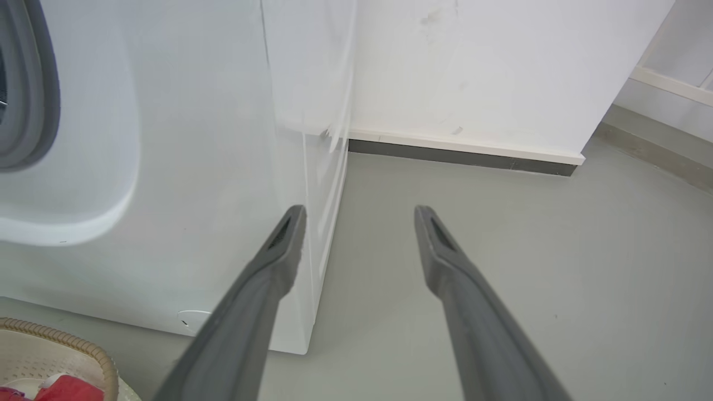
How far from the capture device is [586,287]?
1.771ft

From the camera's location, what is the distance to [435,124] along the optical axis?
0.760 meters

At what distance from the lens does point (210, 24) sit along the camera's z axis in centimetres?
11.6

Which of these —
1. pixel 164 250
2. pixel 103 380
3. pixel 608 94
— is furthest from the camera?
pixel 608 94

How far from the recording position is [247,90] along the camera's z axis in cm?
13.5

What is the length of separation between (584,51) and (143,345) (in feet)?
3.377

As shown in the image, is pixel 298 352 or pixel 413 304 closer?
pixel 298 352

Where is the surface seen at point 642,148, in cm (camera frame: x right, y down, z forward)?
(104.4, -17.1, 95.5)

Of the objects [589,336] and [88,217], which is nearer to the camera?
[88,217]

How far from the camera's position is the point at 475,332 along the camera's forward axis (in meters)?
0.065

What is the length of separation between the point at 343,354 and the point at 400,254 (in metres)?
0.226

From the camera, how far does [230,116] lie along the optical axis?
14.5cm

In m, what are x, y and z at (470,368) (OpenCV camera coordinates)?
(0.027, 0.041, 0.064)

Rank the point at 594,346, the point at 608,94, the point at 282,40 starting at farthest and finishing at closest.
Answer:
1. the point at 608,94
2. the point at 594,346
3. the point at 282,40

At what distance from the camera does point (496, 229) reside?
645 mm

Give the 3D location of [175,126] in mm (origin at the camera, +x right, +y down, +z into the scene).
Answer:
(-100, -39, 152)

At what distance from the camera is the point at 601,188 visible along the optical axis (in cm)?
78.6

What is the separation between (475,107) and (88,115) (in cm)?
75.3

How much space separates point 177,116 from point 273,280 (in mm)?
120

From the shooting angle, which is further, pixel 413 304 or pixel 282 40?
pixel 413 304

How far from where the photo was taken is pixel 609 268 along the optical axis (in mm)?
575

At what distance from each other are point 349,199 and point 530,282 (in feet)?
1.403

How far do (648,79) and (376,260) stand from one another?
1.344 metres
